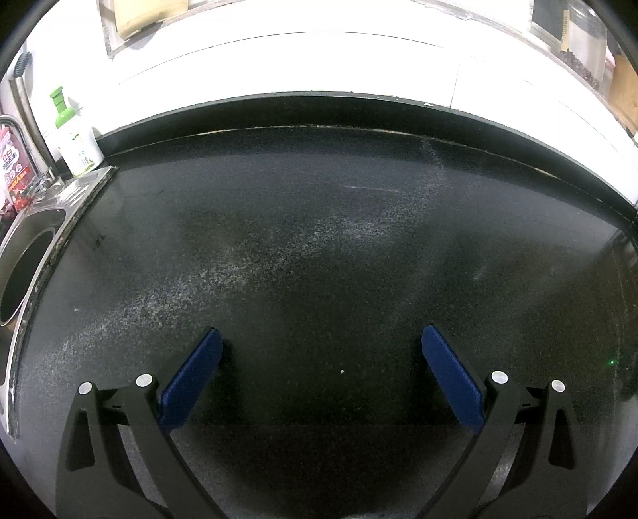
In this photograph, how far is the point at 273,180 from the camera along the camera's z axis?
190 millimetres

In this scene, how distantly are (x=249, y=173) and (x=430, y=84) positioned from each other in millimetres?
213

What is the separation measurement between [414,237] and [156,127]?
0.343 metres

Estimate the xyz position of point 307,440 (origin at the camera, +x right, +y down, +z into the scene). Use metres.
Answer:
(-0.006, 0.081, 0.088)

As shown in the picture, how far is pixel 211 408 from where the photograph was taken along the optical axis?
94 millimetres

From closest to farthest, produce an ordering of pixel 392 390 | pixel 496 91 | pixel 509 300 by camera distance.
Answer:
pixel 392 390
pixel 509 300
pixel 496 91

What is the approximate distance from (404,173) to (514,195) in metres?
0.128

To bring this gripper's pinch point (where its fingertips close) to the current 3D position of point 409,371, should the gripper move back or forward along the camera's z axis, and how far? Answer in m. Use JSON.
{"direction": "back", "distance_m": 0.025}

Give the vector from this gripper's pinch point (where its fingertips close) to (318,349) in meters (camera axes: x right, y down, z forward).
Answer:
(0.000, 0.009, -0.017)

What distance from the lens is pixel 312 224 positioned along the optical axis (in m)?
0.160

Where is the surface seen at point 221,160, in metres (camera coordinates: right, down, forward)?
(-0.097, -0.096, 0.214)

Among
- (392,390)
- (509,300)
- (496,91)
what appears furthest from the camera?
(496,91)

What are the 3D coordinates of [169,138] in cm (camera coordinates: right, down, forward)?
(-20.6, -16.4, 25.9)

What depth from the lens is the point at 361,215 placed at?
0.165 meters

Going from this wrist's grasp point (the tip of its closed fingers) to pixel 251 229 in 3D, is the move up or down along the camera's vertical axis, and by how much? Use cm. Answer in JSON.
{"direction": "up", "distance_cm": 5.4}

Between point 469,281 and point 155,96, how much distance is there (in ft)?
1.309

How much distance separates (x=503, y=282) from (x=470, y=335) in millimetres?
52

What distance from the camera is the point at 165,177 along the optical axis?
205 millimetres

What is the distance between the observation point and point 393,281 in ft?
0.442

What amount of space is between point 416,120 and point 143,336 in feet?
1.009

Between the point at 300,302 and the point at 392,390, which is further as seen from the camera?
the point at 300,302

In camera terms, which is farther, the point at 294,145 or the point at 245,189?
the point at 294,145

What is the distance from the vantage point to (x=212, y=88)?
0.722 ft

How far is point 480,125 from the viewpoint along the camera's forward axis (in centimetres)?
20.5

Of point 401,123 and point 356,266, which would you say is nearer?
point 356,266

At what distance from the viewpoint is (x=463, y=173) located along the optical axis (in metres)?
0.203

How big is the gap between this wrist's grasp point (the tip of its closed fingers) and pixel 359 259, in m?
0.044
